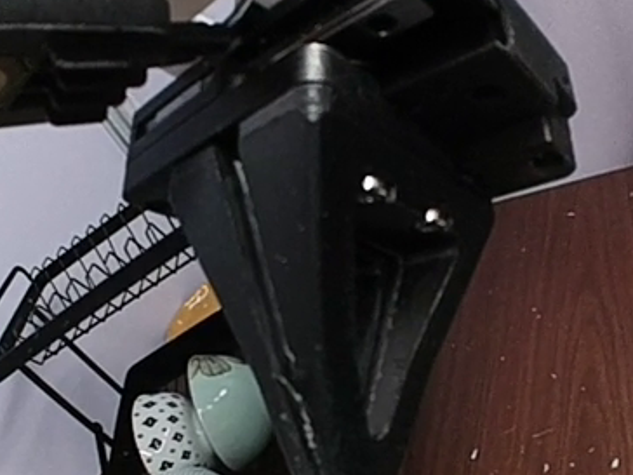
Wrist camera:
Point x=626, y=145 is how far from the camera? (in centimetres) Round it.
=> About 62 centimetres from the camera.
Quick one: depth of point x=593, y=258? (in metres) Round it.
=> Estimated at 0.53 metres.
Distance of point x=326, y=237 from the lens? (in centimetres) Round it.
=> Approximately 10 centimetres.
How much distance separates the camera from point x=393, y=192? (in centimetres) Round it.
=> Point x=393, y=192 sits about 11 centimetres away.
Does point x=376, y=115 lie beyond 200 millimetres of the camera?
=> no
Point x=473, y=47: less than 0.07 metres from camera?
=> no
